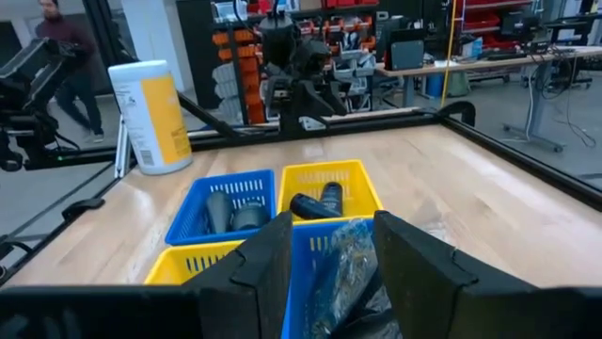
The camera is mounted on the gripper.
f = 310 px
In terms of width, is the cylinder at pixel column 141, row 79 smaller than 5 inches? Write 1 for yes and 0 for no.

1

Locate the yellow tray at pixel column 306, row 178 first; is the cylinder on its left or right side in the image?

left

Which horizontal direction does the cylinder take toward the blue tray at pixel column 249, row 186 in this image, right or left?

right

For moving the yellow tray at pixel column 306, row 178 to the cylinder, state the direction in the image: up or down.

up

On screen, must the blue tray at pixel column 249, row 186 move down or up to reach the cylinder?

up

